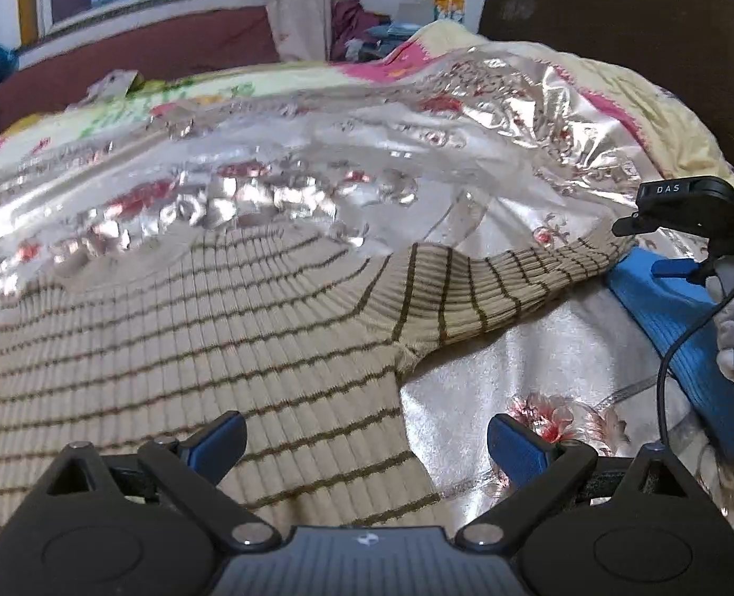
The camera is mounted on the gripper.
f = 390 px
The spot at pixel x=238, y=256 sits 12.4 in from the camera.
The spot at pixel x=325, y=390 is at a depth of 8.8 in.
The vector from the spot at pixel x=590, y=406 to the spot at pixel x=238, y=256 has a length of 11.4 in.
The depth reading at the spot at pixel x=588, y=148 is 21.1 in.
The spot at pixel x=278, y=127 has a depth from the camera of 23.2 in.
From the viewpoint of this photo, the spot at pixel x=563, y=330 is 10.6 in away.
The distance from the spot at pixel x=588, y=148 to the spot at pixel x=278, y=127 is 19.9 in.
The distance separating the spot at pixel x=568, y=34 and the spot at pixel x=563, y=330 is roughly 42.7 in.
